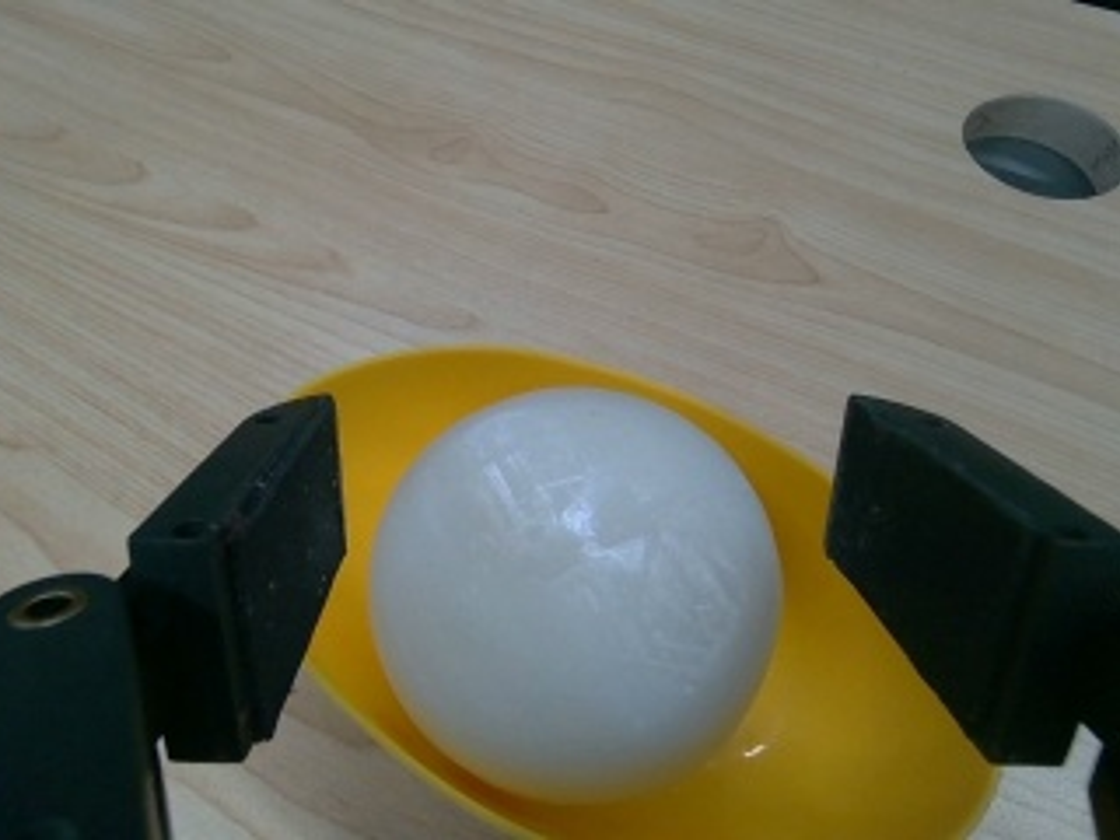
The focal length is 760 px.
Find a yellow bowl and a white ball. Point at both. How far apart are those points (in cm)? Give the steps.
Yellow bowl: at (848, 761), depth ≈ 12.3 cm
White ball: at (579, 575), depth ≈ 11.2 cm
Offset in the image plane ≈ 5.5 cm
Depth offset = 12.3 - 11.2 = 1.1 cm
Distance = sqrt(offset in the image plane^2 + depth offset^2) = sqrt(5.5^2 + 1.1^2) = 5.6 cm
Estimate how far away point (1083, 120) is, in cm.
25.3
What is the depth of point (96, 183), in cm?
25.8
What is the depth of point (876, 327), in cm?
21.2
